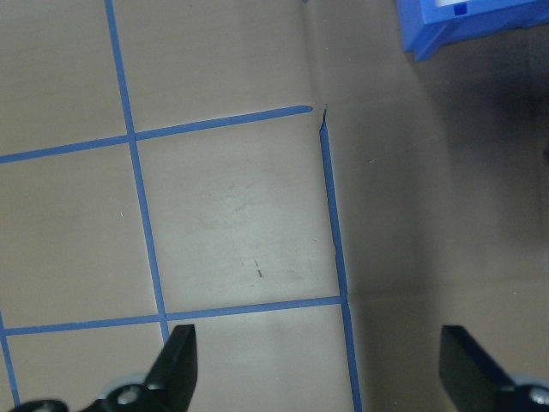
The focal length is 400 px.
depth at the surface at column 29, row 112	51.3 centimetres
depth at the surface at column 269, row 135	48.0 centimetres
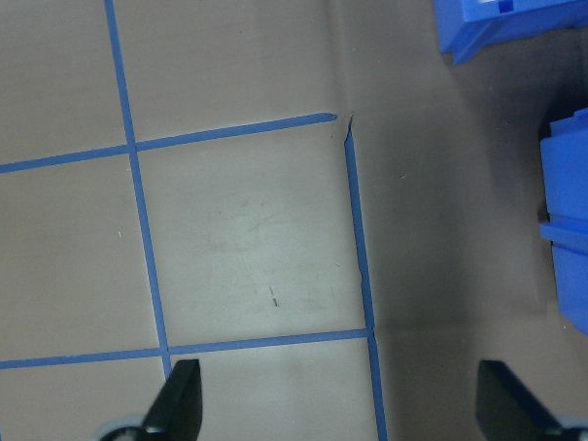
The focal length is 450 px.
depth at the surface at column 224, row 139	48.9 centimetres
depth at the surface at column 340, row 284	48.8 centimetres
